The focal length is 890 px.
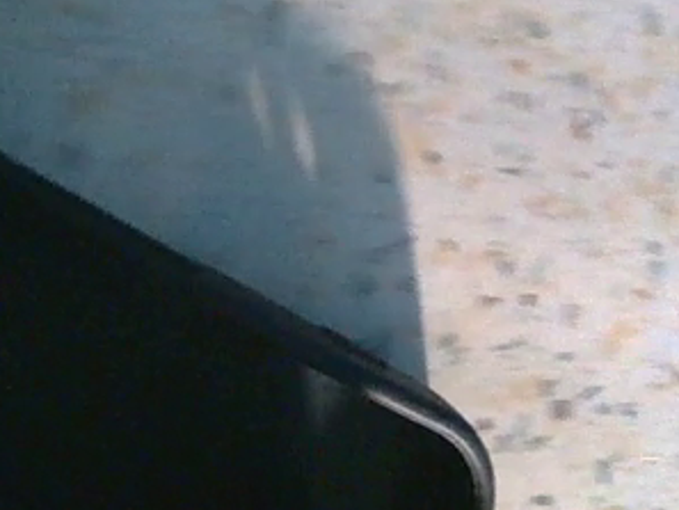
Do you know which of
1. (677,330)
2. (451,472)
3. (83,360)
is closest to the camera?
(83,360)

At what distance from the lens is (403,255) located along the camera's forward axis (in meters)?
0.095

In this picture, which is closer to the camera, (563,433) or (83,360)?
(83,360)

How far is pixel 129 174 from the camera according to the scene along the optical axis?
0.080 metres

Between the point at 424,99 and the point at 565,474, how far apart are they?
0.052 metres

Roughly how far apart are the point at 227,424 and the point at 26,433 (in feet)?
0.060

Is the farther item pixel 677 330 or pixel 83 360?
pixel 677 330

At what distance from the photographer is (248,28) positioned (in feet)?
0.270

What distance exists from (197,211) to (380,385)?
25mm

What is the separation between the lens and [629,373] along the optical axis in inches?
4.54

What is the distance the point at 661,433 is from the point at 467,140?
52 mm

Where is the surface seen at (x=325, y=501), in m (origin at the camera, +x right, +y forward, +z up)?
(-0.001, 0.091, -0.025)

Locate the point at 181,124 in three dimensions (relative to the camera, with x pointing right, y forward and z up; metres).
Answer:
(-0.014, 0.081, 0.012)

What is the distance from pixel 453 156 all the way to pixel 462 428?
29mm

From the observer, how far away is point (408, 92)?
0.092 m

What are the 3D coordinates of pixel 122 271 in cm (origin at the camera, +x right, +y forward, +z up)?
(-1.9, 7.6, -0.1)

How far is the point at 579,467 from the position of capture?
0.374 ft

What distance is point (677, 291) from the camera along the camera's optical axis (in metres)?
0.117

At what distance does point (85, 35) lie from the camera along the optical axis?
0.247 ft

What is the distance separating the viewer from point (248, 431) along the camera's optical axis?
84 mm

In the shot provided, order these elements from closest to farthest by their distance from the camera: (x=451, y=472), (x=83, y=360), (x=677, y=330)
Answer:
(x=83, y=360) → (x=451, y=472) → (x=677, y=330)
